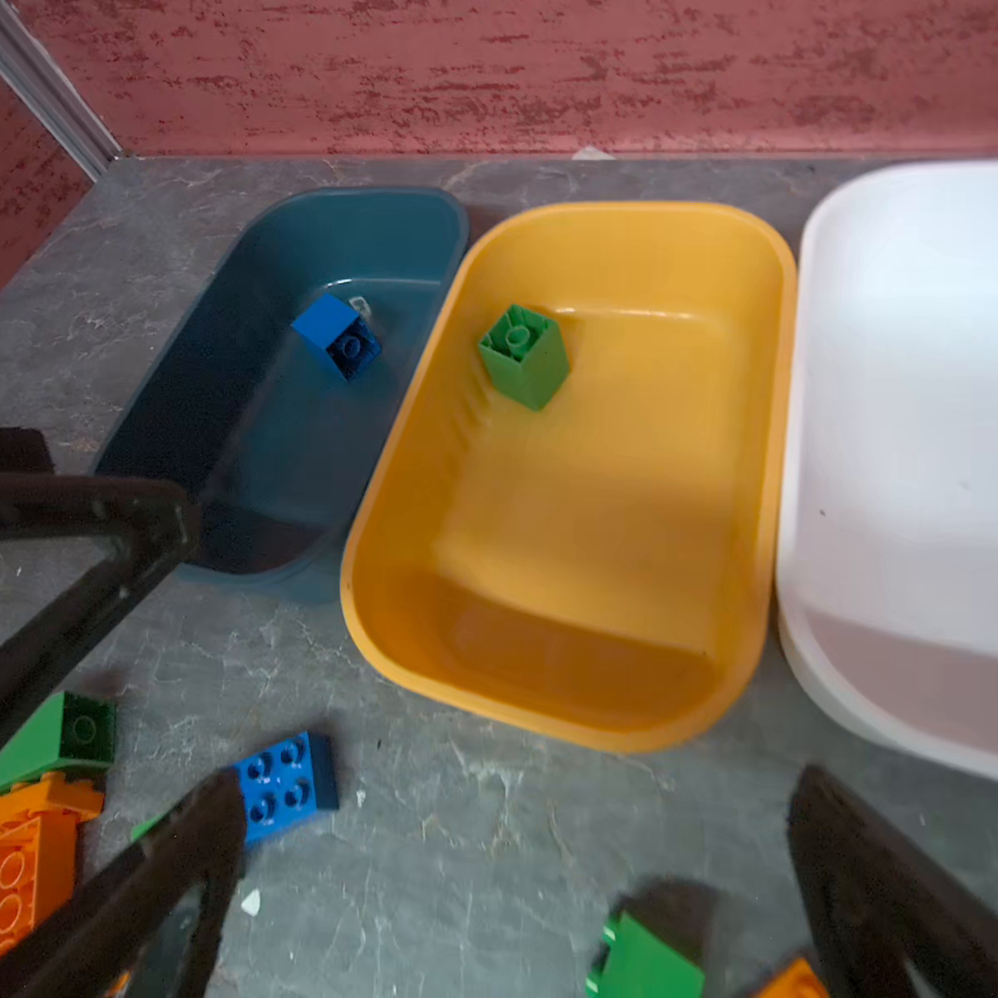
Q1. The blue brick @ (289,774) never gets reached by a sideways scan starting at the image centre if the scan goes which way, left or right?
A1. Right

Q2. As a diptych made by cutting this image in two, which panel omits the blue brick @ (289,774), right or left?
A2. Right

Q3. A caption banner slides in from one edge of the photo. From which edge, top or bottom, must it come to cover the green brick @ (521,348) before the blue brick @ (289,774)?
A3. Top

Q4. Starting a slow upward pan at the bottom of the picture, which would a viewer see before the other: the green brick @ (521,348) or the blue brick @ (289,774)?
A4. The blue brick

